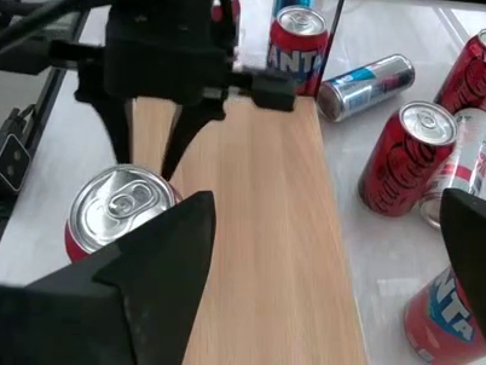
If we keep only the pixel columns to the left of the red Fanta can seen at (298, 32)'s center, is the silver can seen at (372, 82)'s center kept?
No
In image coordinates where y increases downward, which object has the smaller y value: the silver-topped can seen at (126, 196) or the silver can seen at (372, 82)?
The silver can
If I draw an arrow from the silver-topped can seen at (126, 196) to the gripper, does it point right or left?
Right
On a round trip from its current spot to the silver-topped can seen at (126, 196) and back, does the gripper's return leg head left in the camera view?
No
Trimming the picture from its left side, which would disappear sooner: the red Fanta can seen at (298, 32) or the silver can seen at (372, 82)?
The red Fanta can
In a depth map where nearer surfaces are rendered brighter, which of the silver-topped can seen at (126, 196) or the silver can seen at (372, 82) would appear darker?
The silver can
